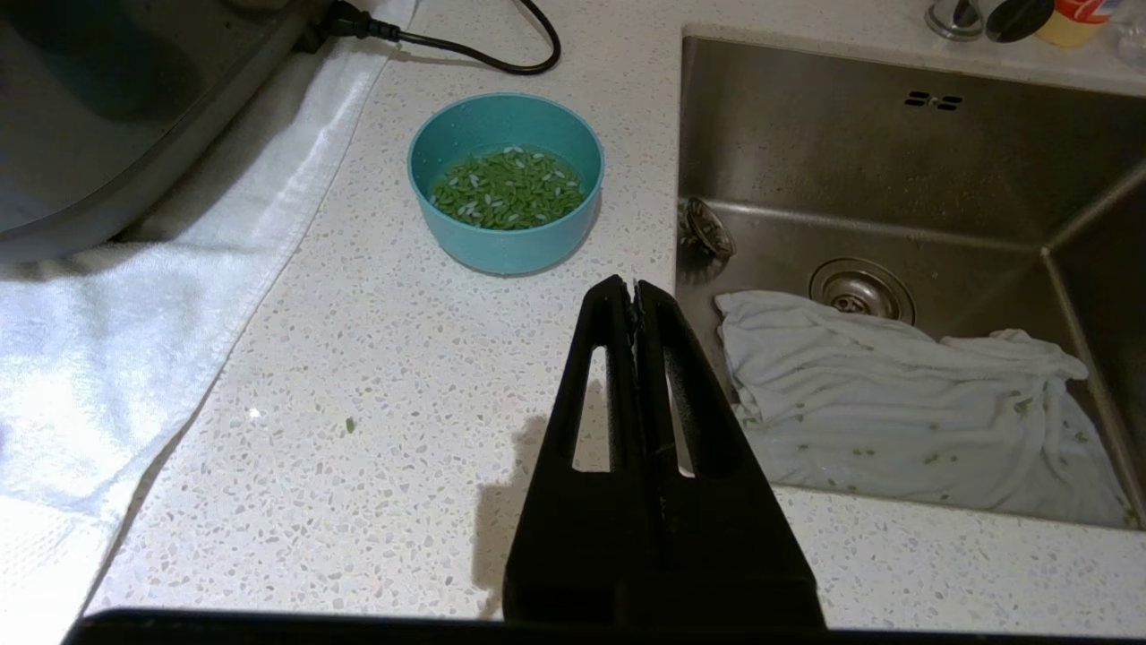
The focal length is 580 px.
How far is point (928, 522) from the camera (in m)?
0.28
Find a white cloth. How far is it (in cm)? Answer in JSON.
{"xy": [985, 415], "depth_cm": 49.9}
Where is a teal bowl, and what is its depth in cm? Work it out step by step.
Location: (491, 122)
Edges: (505, 93), (505, 274)
Size in the image = 274 - 93 = 181 px
Real size: about 10.6 cm
Depth = focal length * real size / size in the image = 580 * 10.6 / 181 = 34.0 cm
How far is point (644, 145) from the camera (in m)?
0.40
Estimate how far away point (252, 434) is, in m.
0.29
